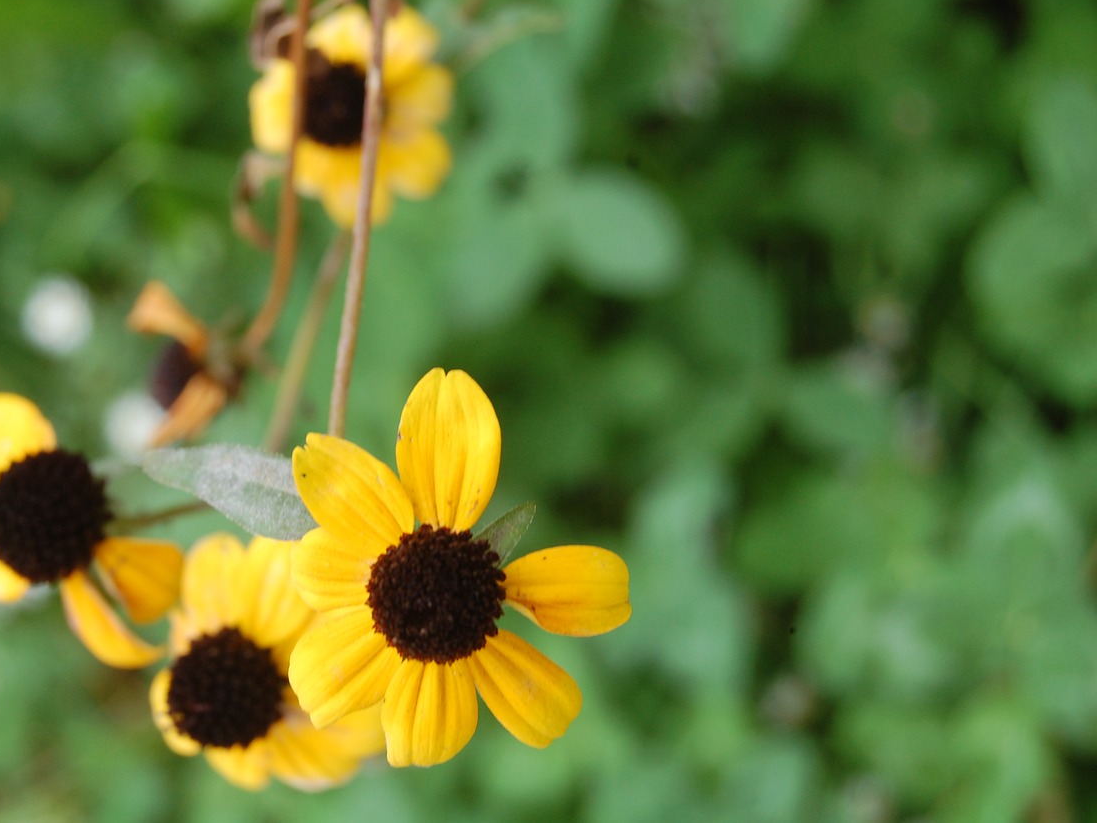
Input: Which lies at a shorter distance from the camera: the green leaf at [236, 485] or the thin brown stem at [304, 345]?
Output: The green leaf is closest.
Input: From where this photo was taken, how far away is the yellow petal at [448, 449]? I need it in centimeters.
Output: Roughly 16.6 cm from the viewpoint.
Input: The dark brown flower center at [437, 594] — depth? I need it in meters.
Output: That's 0.161 m.
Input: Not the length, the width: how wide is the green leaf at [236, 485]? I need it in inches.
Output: That'd be about 0.3 in.
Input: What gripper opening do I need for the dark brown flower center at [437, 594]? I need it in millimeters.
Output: About 15 mm across.
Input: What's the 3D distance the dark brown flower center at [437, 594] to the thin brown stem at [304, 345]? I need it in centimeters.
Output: That's roughly 6.3 cm.
